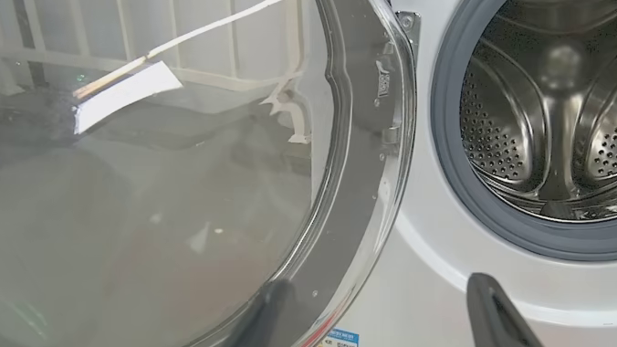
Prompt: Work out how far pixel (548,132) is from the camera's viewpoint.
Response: ~72.1 centimetres

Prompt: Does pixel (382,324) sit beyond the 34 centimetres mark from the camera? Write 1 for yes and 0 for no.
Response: 1

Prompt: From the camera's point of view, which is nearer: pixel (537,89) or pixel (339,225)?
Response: pixel (339,225)

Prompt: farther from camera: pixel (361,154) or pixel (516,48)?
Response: pixel (516,48)

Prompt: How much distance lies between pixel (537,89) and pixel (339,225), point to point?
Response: ~53.6 centimetres

